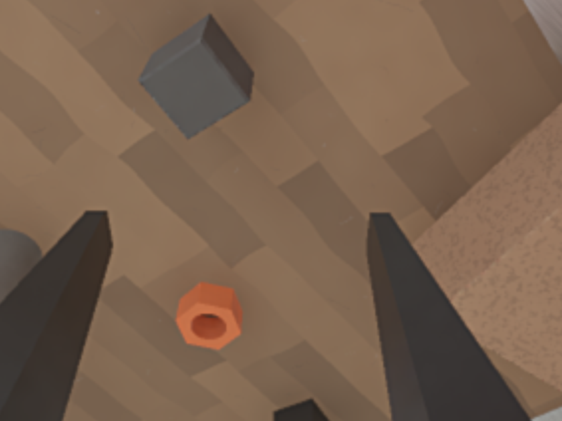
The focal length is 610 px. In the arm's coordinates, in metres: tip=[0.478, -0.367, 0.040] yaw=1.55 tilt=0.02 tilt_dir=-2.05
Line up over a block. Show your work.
Block: pixel (197, 78)
Spot straight below the gripper: (258, 59)
Gap right in the image ≈ -0.023 m
Gap up in the image ≈ 0.005 m, ignoring height (the point only appears below the landing spot because of the viewpoint)
Image right, in the arm's axes = (cos(yaw), sin(yaw)) = (cos(1.55), sin(1.55)) = (0.021, 1.000)
Image up, in the arm's axes = (-sin(yaw), cos(yaw)) = (-1.000, 0.021)
Move = gap right × image right + gap up × image up = -0.023 × (0.021, 1.000) + 0.005 × (-1.000, 0.021) = (-0.005, -0.023) m
Goal = tip + move = (0.478, -0.367) + (-0.005, -0.023) = (0.473, -0.390) m
Length of the move = √((-0.005)² + (-0.023)²) = 0.024 m
Lined up before the move (within 0.02 m)? 0.024 ≥ 0.02, so no
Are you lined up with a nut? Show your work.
Nut: pixel (209, 326)
Spot straight below the gripper: (258, 59)
Gap right in the image ≈ -0.029 m
Gap up in the image ≈ -0.161 m
Image right, in the arm's axes = (cos(yaw), sin(yaw)) = (cos(1.55), sin(1.55)) = (0.021, 1.000)
Image up, in the arm's axes = (-sin(yaw), cos(yaw)) = (-1.000, 0.021)
Move = gap right × image right + gap up × image up = -0.029 × (0.021, 1.000) + (-0.161) × (-1.000, 0.021) = (0.160, -0.032) m
Goal = tip + move = (0.478, -0.367) + (0.160, -0.032) = (0.638, -0.399) m
Length of the move = √(0.160² + (-0.032)²) = 0.163 m
Lined up (within 0.02 m)? 0.163 ≥ 0.02, so no
